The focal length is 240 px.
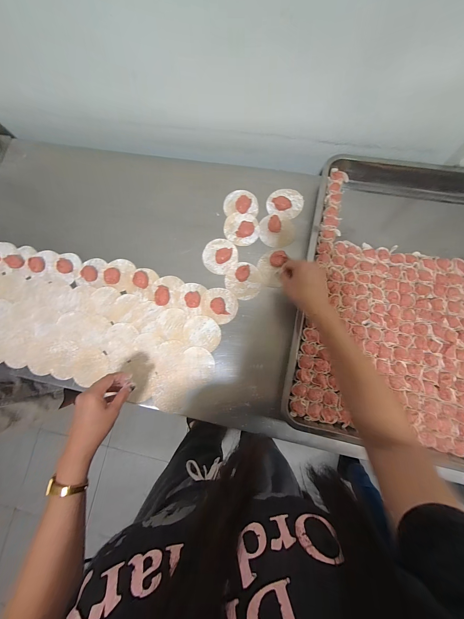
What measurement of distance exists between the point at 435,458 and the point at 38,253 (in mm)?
951

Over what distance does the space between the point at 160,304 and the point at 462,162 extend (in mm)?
709

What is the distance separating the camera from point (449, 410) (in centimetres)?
44.2

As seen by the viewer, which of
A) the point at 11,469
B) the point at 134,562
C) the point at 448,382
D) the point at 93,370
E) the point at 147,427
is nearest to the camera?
the point at 134,562

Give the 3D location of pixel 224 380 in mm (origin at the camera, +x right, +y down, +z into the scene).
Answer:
(-17, 153, 521)

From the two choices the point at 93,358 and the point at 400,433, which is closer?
the point at 400,433

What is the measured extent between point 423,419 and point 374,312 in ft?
0.695

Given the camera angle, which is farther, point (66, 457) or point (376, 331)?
point (376, 331)

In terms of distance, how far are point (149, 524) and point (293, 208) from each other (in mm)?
605

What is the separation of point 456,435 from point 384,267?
335mm

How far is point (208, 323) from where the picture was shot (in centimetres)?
54.5

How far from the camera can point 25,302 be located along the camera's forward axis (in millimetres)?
594

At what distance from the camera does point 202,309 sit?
21.80 inches

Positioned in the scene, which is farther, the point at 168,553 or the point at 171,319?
the point at 171,319

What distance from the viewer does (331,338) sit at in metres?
0.369

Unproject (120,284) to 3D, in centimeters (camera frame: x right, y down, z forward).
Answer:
(-26.3, -6.0, 58.1)

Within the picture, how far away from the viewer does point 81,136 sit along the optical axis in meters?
0.746

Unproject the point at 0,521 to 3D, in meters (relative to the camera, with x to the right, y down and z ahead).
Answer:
(-1.355, 1.243, 1.429)

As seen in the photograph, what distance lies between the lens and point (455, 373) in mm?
453

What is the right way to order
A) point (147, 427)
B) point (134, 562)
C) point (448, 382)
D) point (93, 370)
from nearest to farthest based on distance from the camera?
point (134, 562) → point (448, 382) → point (93, 370) → point (147, 427)

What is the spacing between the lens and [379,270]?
0.509m

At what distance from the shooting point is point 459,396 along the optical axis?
0.446 m

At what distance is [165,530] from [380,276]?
0.539m
